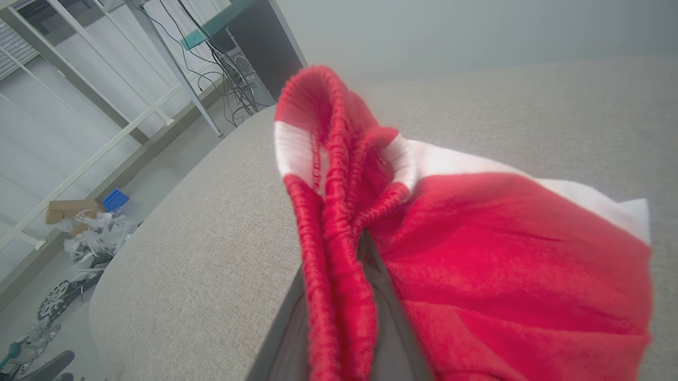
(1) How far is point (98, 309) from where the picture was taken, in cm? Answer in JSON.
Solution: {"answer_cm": 35.3}
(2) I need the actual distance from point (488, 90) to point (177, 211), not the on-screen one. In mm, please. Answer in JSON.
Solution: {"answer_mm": 480}
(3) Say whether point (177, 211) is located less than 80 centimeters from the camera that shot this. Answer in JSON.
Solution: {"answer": true}
